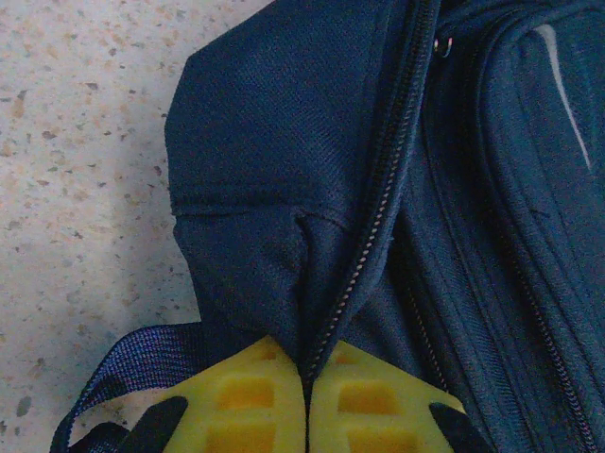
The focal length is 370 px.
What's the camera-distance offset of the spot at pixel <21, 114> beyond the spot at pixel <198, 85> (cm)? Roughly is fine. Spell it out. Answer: three centimetres
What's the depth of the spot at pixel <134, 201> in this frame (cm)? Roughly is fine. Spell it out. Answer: thirteen centimetres
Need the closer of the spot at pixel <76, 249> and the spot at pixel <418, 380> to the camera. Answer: the spot at pixel <418, 380>
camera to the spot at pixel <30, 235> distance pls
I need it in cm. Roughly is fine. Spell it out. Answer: eleven centimetres
